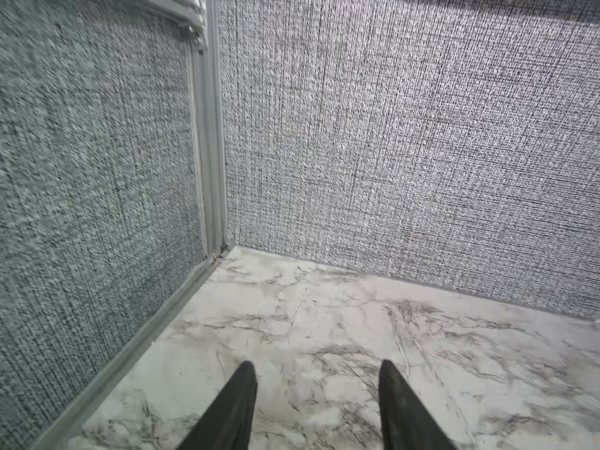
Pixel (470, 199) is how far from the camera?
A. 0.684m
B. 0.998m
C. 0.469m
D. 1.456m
C.
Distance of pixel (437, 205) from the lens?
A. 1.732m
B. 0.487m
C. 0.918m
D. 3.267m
B.
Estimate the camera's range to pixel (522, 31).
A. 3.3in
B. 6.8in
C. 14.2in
C.
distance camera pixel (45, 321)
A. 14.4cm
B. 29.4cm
B.
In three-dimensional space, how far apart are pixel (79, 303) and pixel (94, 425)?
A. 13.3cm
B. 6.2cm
A.
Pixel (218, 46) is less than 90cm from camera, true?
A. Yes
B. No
A.
